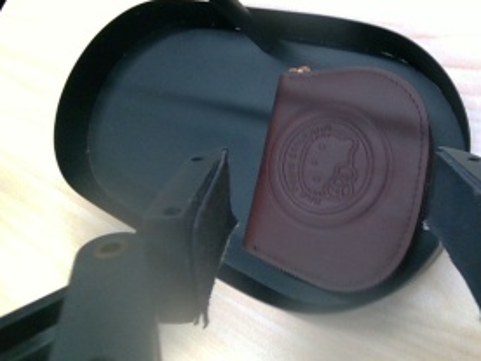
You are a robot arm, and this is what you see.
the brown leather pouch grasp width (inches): 3
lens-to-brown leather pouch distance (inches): 7
